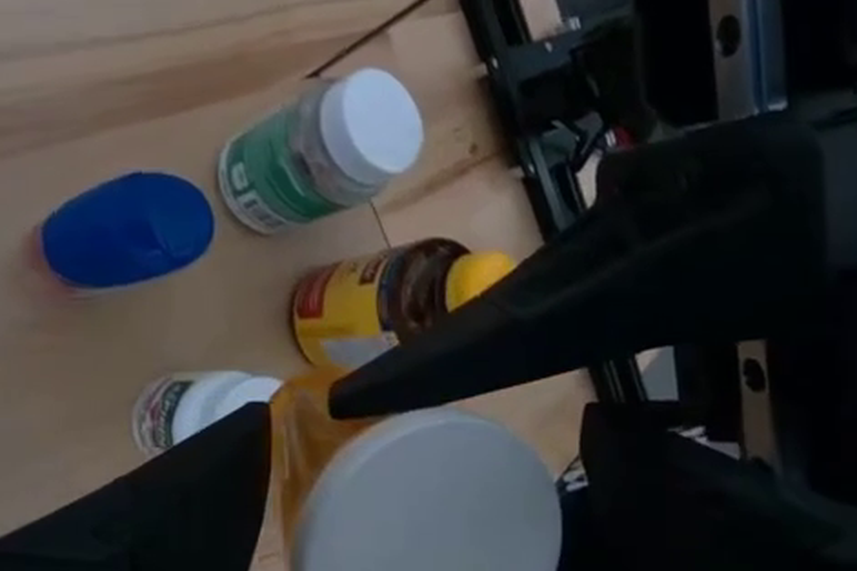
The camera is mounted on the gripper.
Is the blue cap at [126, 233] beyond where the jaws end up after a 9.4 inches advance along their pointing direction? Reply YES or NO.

NO.

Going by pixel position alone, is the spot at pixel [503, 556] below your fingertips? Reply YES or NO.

YES.

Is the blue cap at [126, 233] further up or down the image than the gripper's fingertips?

Up.

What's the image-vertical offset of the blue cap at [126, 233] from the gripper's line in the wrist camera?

Up 0.6 inches.

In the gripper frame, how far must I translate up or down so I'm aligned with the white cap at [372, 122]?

Up 2.1 inches.

